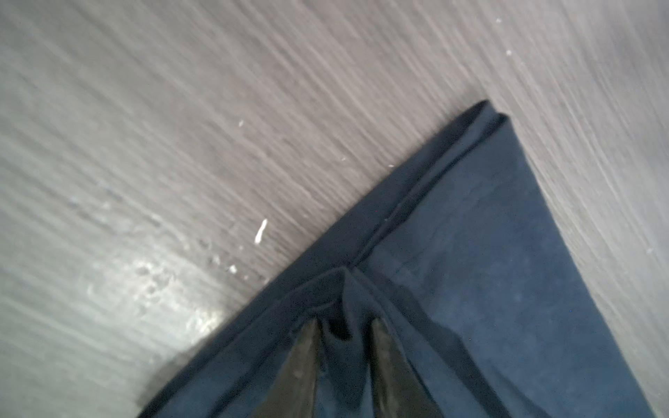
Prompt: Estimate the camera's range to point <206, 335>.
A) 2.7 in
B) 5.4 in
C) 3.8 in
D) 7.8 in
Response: C

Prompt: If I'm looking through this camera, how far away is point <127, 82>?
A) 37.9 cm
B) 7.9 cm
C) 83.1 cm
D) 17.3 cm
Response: B

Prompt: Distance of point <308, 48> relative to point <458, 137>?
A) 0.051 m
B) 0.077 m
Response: B

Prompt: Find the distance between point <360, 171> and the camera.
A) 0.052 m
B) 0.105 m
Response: B

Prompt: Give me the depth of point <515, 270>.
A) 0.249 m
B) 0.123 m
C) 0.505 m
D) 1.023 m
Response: B

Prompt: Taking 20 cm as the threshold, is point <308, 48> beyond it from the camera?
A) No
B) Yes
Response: A

